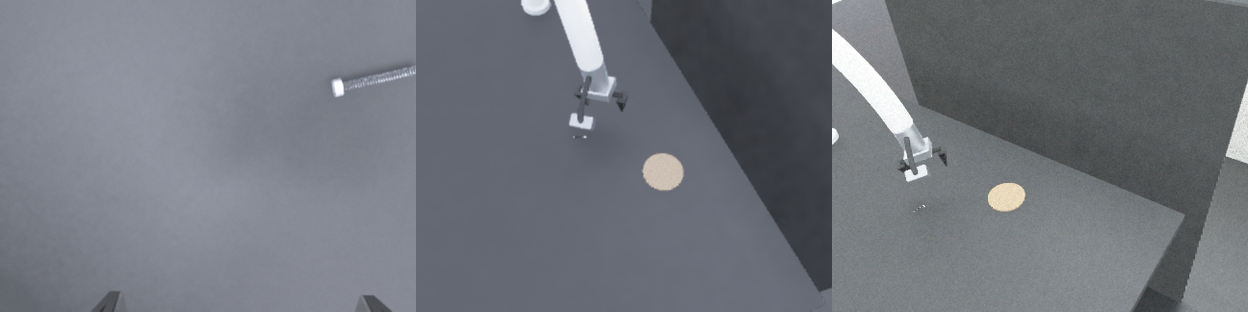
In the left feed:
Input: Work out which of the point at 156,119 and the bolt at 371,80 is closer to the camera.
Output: the bolt at 371,80
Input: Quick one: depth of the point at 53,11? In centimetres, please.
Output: 15.4 cm
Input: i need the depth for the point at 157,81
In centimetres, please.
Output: 16.0 cm
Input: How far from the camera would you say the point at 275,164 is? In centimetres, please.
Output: 16.8 cm
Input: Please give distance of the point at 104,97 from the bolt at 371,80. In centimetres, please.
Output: 12.9 cm
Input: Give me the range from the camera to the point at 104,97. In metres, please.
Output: 0.170 m
